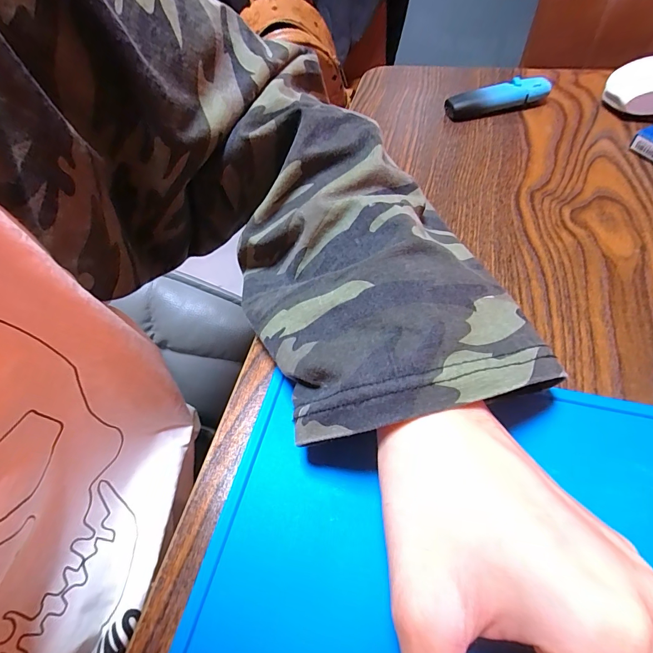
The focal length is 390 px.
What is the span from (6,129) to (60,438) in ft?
0.603

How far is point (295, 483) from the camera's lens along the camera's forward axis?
171 mm

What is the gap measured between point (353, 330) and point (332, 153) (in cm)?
10.6

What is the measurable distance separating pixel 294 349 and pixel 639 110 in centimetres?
33.1

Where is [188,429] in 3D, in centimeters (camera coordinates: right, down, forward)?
(-11.1, 8.2, 31.3)

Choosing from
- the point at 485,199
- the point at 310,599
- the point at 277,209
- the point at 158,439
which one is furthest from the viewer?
the point at 158,439

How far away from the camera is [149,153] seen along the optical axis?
0.687 ft

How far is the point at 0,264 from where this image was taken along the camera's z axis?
0.544ft

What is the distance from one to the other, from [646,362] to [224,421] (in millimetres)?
208

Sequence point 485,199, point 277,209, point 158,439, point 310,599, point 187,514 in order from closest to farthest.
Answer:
point 310,599, point 187,514, point 277,209, point 485,199, point 158,439

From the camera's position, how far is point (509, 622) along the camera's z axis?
99 mm

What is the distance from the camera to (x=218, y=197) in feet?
0.828

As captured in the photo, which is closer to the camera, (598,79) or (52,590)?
(52,590)

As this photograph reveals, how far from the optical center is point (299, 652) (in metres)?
0.139

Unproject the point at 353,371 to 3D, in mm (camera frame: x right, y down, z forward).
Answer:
(10, 17, 142)

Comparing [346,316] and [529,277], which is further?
[529,277]

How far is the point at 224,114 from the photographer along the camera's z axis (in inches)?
8.33

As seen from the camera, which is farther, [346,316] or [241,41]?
[241,41]

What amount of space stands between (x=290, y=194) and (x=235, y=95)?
0.204ft

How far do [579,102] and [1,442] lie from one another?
47.3 centimetres

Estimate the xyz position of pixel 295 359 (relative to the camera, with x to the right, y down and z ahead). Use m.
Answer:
(-0.013, 0.014, 0.163)

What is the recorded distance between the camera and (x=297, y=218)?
0.197 m

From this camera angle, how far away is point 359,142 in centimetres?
20.7
